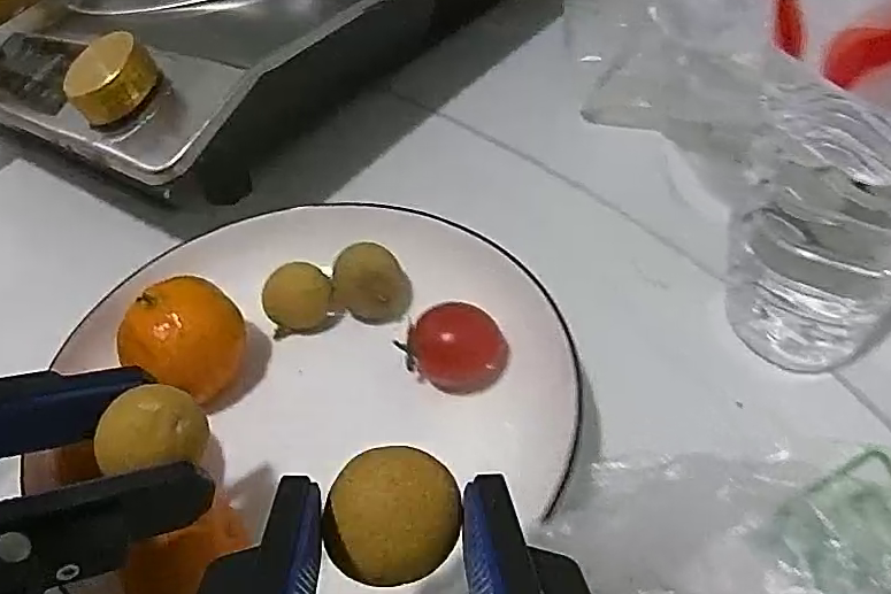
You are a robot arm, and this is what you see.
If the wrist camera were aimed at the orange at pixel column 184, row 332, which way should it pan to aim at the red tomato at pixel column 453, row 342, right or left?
Right

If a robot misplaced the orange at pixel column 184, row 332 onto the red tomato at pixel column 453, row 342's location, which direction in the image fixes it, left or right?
Left

